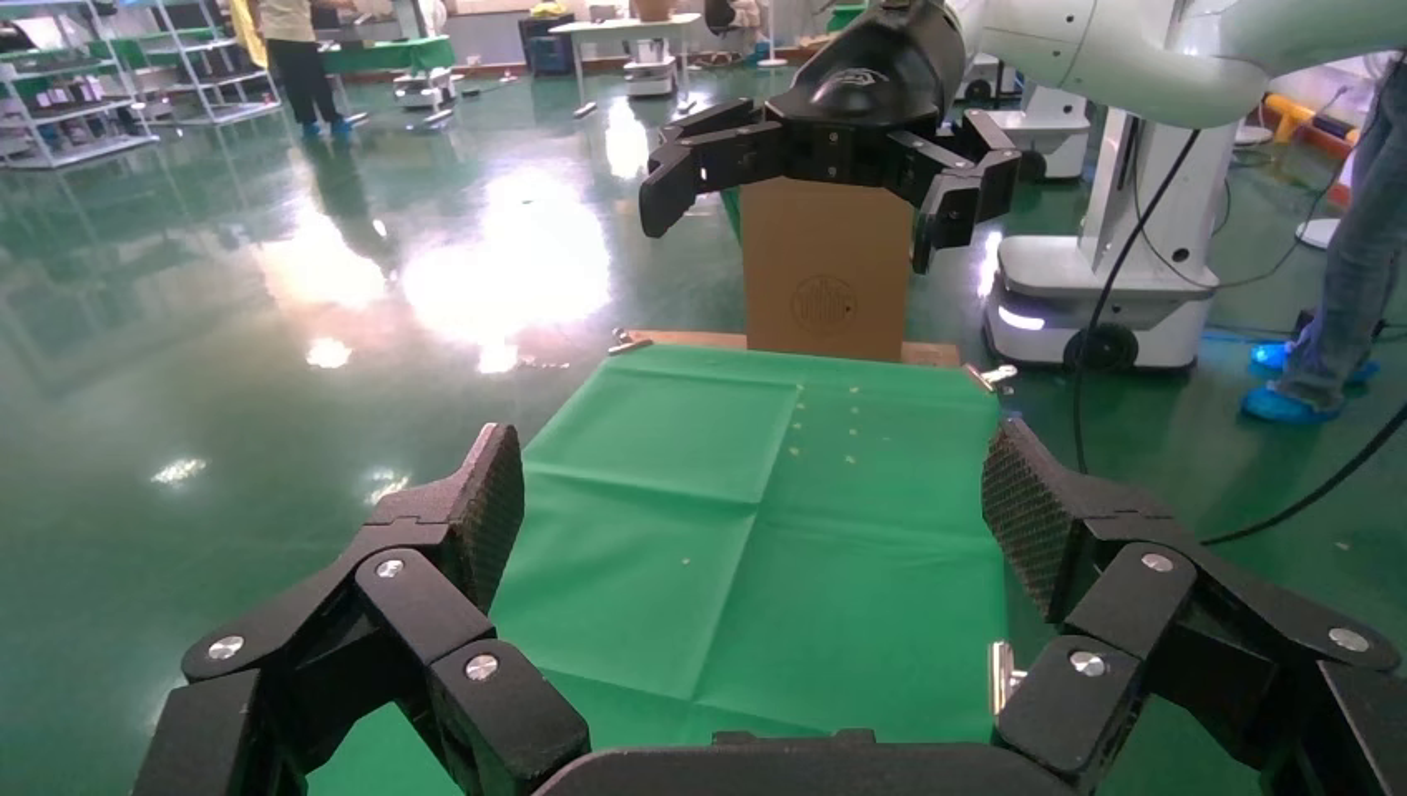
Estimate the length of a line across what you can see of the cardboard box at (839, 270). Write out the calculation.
Real size ≈ 36.4 cm
Opposite edges: (743, 262), (909, 276)
Size in pixels = √((909 − 743)² + (276 − 262)²) = 167 px
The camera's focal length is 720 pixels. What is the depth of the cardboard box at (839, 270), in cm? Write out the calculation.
Depth = focal length × real size / size in pixels = 720 × 36.4 / 167 = 156.9 cm
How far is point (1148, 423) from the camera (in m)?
1.92
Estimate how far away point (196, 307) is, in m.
2.85
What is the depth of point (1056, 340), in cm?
210.2
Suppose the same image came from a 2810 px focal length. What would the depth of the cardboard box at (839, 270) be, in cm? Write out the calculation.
Depth = focal length × real size / size in pixels = 2810 × 36.4 / 167 = 612.5 cm
